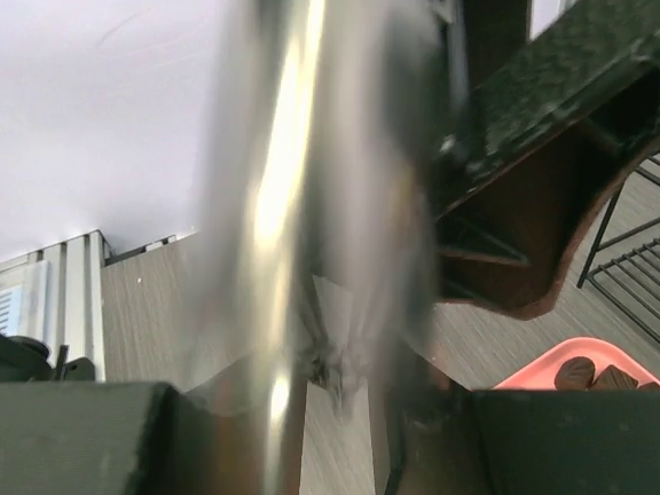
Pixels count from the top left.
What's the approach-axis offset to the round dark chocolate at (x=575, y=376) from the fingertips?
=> 8.1 centimetres
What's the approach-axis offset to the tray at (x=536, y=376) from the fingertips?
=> 8.9 centimetres
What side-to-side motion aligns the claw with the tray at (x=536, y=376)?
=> 16.0 centimetres to the right
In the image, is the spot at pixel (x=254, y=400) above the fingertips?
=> no
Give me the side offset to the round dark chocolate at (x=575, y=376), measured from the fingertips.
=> 18.4 centimetres to the right
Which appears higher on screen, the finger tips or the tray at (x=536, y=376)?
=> the finger tips
